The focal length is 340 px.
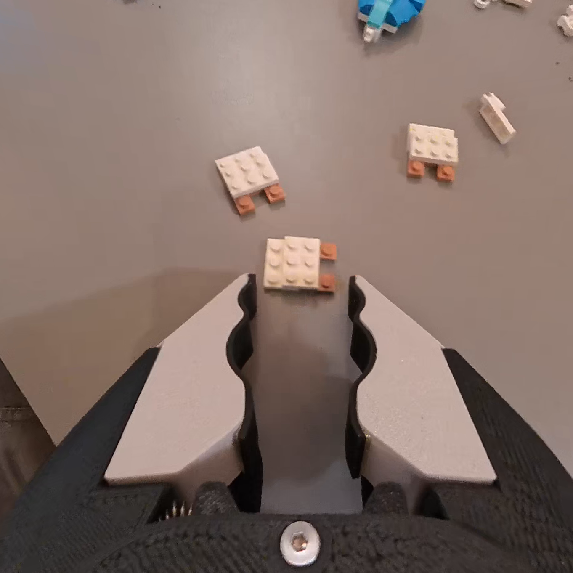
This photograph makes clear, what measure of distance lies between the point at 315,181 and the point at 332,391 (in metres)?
0.105

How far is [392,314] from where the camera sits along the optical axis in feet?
0.349

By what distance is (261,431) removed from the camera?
0.135 metres

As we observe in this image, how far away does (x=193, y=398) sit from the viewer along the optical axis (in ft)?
0.258

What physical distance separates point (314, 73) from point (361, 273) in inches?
4.87

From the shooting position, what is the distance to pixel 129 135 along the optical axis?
18.5 centimetres

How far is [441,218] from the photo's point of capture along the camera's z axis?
0.171m

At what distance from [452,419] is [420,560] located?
0.032 metres

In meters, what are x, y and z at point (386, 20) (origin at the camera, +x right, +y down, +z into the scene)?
(0.060, -0.155, 0.207)

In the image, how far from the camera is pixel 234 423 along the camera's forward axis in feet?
0.234

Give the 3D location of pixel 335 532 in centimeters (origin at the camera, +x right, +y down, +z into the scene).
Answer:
(0.8, 3.7, 4.8)

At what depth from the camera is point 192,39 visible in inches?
8.22

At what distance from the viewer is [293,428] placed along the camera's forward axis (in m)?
0.136

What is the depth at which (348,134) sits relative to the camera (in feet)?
0.616

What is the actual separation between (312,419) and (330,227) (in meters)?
0.091

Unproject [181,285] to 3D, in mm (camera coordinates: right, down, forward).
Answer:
(-46, 0, 157)
